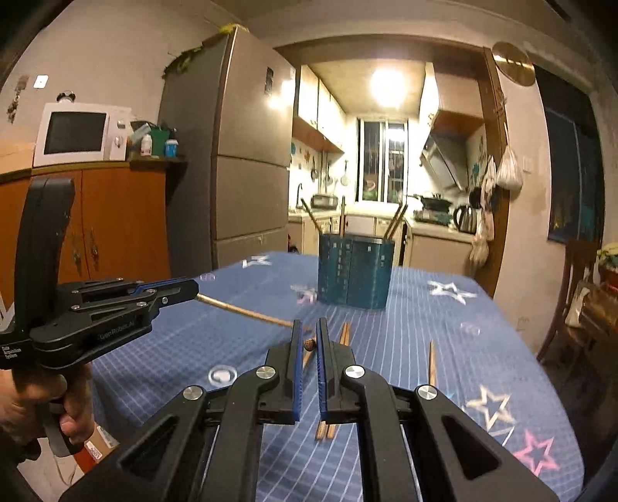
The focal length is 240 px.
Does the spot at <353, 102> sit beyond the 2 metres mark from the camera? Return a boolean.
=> true
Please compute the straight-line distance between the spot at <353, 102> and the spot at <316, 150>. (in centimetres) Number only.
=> 90.1
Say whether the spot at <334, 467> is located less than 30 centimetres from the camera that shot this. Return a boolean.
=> true
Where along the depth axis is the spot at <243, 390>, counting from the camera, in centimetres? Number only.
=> 7.0
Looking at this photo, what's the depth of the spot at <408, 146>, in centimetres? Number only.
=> 299.0
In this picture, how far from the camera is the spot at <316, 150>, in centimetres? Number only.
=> 315.4
